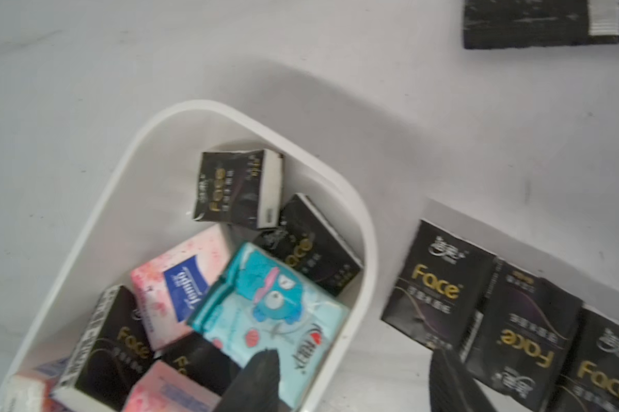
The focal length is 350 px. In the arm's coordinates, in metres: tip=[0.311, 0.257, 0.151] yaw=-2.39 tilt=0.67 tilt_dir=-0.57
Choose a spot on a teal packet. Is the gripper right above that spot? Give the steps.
Teal packet: pixel (268, 308)
Going straight down, the gripper lands at: (394, 302)
Gap right in the image ~ -0.063 m
Gap up in the image ~ 0.000 m
Image right, in the arm's axes = (cos(yaw), sin(yaw)) = (cos(-2.39), sin(-2.39)) = (-0.731, -0.683)
Image up, in the arm's axes = (-sin(yaw), cos(yaw)) = (0.683, -0.731)
Move = gap right * image right + gap up * image up = -0.063 * (-0.731, -0.683) + 0.000 * (0.683, -0.731) = (0.046, 0.043) m
New position = tip + move = (0.311, 0.257) + (0.046, 0.043) = (0.357, 0.300) m
Length of the move = sqrt(0.046**2 + 0.043**2) = 0.063 m
Lined up (within 0.02 m)? 0.063 >= 0.02, so no
